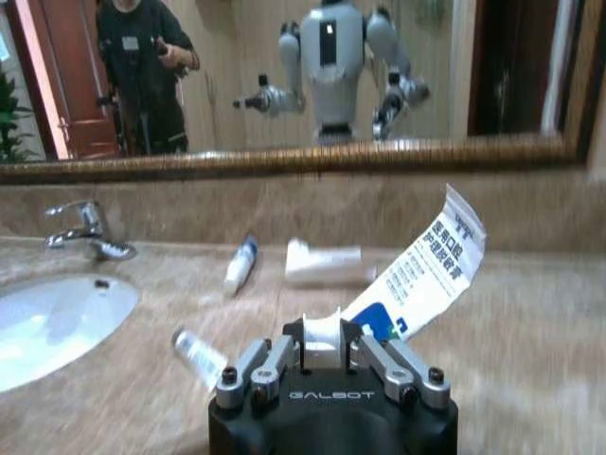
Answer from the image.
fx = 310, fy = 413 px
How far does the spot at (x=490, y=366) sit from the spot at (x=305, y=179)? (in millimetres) 428 millimetres
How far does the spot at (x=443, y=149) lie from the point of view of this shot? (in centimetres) 57.0 centimetres
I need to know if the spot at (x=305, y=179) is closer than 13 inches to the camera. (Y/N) N
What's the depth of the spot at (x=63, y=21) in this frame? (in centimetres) 215.8 centimetres
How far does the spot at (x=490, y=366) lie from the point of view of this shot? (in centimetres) 39.7 centimetres
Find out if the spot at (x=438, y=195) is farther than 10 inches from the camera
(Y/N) Y
